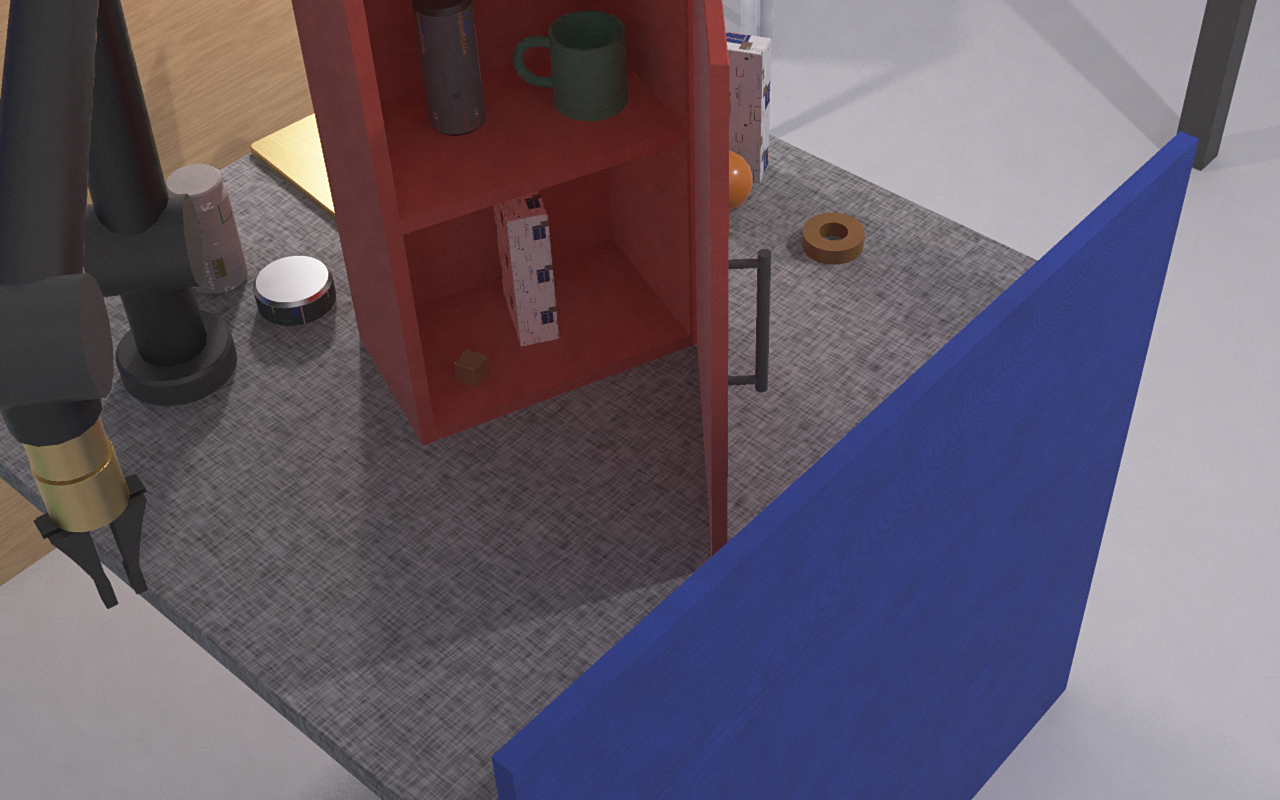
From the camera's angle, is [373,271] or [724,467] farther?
[373,271]

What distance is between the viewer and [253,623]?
149.9cm

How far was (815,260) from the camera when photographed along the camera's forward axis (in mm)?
1836

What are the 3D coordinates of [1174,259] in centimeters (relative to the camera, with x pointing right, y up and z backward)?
(91.4, 24.0, -285.8)

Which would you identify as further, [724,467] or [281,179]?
[281,179]

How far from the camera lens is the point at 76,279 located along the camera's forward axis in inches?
46.68

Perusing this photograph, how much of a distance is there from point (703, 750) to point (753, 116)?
79.9 centimetres

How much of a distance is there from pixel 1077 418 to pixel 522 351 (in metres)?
0.58

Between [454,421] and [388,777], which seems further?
[454,421]

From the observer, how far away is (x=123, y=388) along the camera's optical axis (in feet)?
5.66

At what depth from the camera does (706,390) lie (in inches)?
58.91

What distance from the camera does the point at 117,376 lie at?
1740mm

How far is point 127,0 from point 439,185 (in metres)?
0.85

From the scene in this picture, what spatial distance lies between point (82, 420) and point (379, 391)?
502 mm

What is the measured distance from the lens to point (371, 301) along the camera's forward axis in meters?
1.64

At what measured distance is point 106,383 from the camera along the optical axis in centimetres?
121.9

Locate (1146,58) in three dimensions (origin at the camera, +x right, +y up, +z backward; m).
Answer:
(1.000, 0.674, -3.300)
